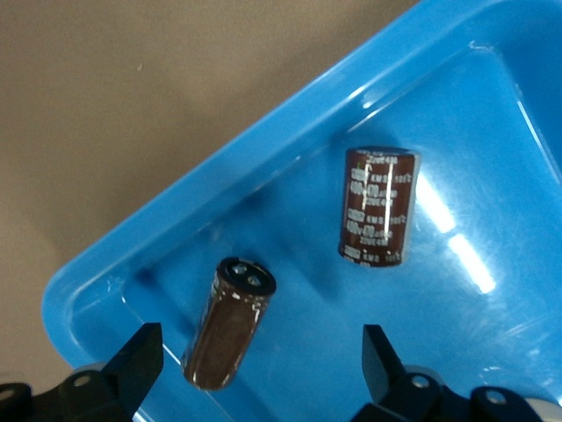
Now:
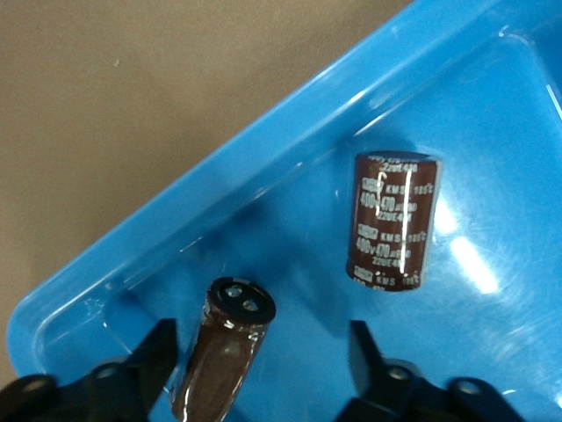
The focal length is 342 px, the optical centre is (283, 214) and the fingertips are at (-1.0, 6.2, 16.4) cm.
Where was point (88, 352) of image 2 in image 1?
[109, 324]
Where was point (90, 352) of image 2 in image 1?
[111, 324]
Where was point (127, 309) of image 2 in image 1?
[144, 286]
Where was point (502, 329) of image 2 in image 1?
[478, 306]
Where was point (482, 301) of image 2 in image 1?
[459, 281]
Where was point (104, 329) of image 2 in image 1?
[123, 304]
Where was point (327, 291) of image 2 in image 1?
[322, 267]
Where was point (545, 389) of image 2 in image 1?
[517, 362]
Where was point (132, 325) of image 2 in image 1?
[148, 300]
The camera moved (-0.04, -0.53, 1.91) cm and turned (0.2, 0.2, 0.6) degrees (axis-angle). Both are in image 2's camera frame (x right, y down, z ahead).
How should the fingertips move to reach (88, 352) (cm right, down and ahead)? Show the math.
Same point in image 1: (109, 324)
Lens distortion: small
Corrected for the turn = (109, 324) rotated by (-0.2, -0.2, -0.6) degrees = (108, 327)
Parallax in y = 327 - 352 = -25 px
Pixels from centre = 327 - 214 = 113 px
Depth = (focal length × move down - pixels from centre × move ahead) / parallax = (342 × (-0.53) - 113 × 1.91) / (-25) = (-181.26 - 215.83) / (-25) = -397.09 / (-25) = 15.9 cm
Right of the camera ≈ -9.2 cm
Down from the camera ≈ 6.5 cm
From the fingertips = (right, down, depth) - fingertips = (-9.2, 6.5, 15.9) - (-1.0, 6.2, 16.4) = (-8.2, 0.3, -0.5) cm
Between the fingers? no
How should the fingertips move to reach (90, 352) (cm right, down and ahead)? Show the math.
Same point in image 1: (111, 324)
Lens distortion: small
Corrected for the turn = (111, 324) rotated by (-0.2, -0.2, -0.6) degrees = (110, 327)
Parallax in y = 327 - 352 = -25 px
Pixels from centre = 327 - 214 = 113 px
Depth = (focal length × move down - pixels from centre × move ahead) / parallax = (342 × (-0.53) - 113 × 1.91) / (-25) = (-181.26 - 215.83) / (-25) = -397.09 / (-25) = 15.9 cm
Right of the camera ≈ -9.1 cm
Down from the camera ≈ 6.5 cm
From the fingertips = (right, down, depth) - fingertips = (-9.1, 6.5, 15.9) - (-1.0, 6.2, 16.4) = (-8.1, 0.3, -0.5) cm
Between the fingers? no
